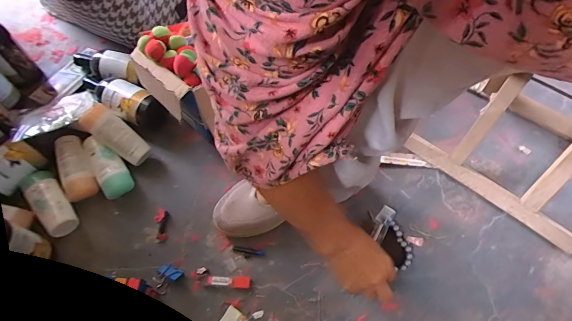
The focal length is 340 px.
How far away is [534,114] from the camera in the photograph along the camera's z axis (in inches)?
25.06

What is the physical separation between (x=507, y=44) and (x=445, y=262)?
0.450m

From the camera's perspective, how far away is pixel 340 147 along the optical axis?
9.83 inches

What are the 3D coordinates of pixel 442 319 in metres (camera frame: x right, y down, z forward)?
(0.216, 0.221, 0.472)

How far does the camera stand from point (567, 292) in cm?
48.5

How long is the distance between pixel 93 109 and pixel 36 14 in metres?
0.365

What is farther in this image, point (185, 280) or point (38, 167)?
point (38, 167)

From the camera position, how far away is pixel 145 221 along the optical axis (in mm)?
529

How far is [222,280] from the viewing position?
48.9 centimetres

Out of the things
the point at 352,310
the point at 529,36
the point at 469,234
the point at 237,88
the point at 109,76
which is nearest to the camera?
the point at 529,36

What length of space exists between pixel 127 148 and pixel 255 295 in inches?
12.21

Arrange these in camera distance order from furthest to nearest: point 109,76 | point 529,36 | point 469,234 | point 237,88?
point 109,76 → point 469,234 → point 237,88 → point 529,36

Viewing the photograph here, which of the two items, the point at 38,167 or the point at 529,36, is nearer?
the point at 529,36

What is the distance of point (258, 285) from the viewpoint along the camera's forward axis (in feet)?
1.604

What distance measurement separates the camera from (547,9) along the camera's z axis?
0.112 m

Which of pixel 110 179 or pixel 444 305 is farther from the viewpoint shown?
pixel 110 179

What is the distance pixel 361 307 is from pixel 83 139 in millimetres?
513

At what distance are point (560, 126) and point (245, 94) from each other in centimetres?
65.9

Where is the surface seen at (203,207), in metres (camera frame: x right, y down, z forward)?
(-0.132, 0.076, 0.549)

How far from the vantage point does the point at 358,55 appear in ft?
0.624

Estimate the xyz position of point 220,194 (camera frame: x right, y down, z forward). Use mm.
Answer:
(-108, 56, 561)

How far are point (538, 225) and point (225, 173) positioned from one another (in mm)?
492

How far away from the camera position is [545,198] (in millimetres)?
501
